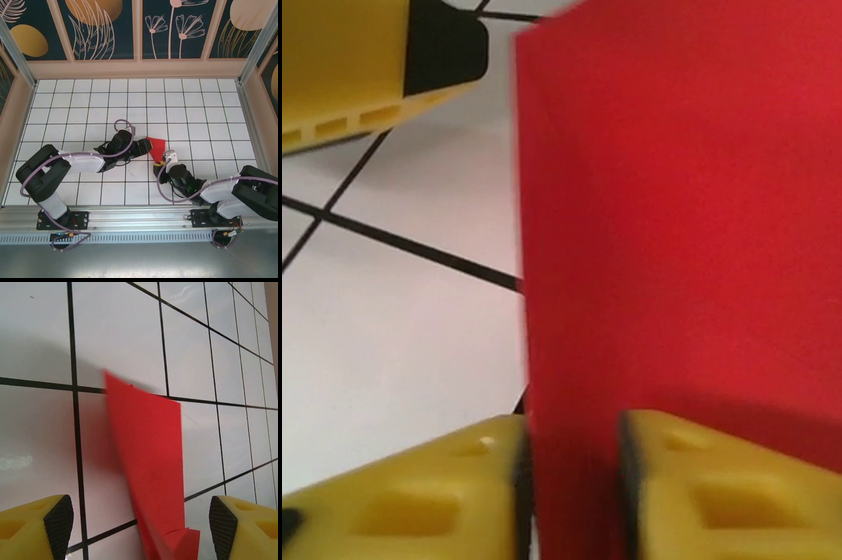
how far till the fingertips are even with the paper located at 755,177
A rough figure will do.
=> 0.07 meters
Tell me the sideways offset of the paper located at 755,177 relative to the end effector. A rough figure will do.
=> Right by 0.04 meters
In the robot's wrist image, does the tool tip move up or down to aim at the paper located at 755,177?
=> Up
